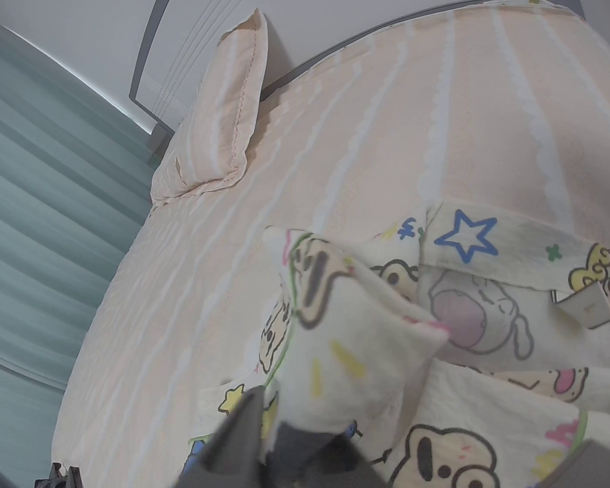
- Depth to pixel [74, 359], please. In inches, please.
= 32.5
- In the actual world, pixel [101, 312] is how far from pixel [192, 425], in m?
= 0.901
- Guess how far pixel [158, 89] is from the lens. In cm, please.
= 73.8
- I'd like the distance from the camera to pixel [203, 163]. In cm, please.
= 39.4
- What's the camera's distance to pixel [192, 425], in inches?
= 4.9
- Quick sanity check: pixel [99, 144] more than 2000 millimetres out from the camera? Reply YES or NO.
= NO
